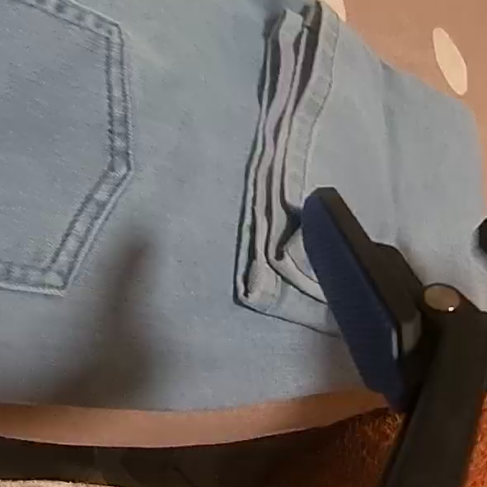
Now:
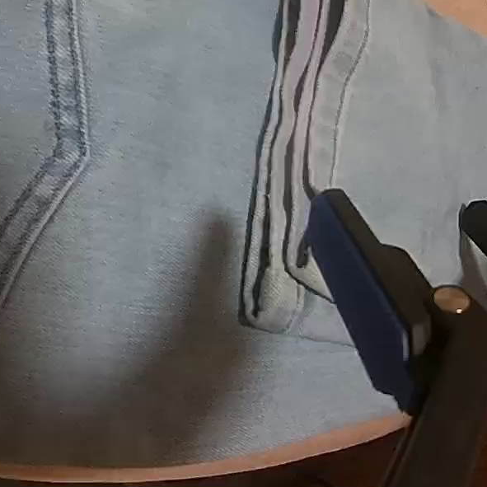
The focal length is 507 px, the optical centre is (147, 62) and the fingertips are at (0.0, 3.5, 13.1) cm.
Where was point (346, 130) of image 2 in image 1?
[313, 160]
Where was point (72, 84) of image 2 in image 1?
[123, 117]
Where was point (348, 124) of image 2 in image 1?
[315, 155]
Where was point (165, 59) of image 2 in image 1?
[184, 101]
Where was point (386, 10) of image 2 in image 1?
[347, 66]
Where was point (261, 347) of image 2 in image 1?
[250, 323]
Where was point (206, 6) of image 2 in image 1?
[211, 60]
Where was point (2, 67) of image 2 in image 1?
[74, 102]
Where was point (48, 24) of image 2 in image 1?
[107, 71]
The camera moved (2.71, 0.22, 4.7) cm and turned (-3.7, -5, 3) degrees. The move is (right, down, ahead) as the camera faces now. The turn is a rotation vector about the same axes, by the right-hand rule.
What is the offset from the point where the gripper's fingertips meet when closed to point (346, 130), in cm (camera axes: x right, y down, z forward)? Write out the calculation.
In image 1: (313, 160)
Lens distortion: large, but it mostly cancels out here
Corrected for the turn = (313, 160) rotated by (3.7, 5, -3) degrees = (366, 119)
Disparity in x = 366 - 346 = 20 px
Pixels from centre = 366 - 147 = 219 px
Depth = (focal length · move right - pixels from centre · move ahead) / disparity = (507 · 2.71 - 219 · 4.7) / 20 = (1373.97 - 1029.3) / 20 = 344.67 / 20 = 17.2 cm
Right of the camera ≈ 7.2 cm
Down from the camera ≈ 2.4 cm
Offset = (right, down, depth) - fingertips = (7.2, 2.4, 17.2) - (0.0, 3.5, 13.1) = (7.2, -1.1, 4.1) cm
Would closing now pinch that exact spot? no
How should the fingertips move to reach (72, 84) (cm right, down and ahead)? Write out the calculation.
In image 1: (123, 117)
Lens distortion: small
Corrected for the turn = (123, 117) rotated by (3.7, 5, -3) degrees = (169, 84)
Disparity in x = 169 - 72 = 97 px
Pixels from centre = 169 - 147 = 22 px
Depth = (focal length · move right - pixels from centre · move ahead) / disparity = (507 · 2.71 - 22 · 4.7) / 97 = (1373.97 - 103.4) / 97 = 1270.57 / 97 = 13.1 cm
Right of the camera = (x - centre x) · depth / focal length = (72 - 147) · 13.1 / 507 = -1.9 cm
Down from the camera = (y - centre y) · depth / focal length = (84 - 62) · 13.1 / 507 = 0.6 cm
Offset = (right, down, depth) - fingertips = (-1.9, 0.6, 13.1) - (0.0, 3.5, 13.1) = (-1.9, -2.9, 0.0) cm
Would closing now pinch that exact spot? no
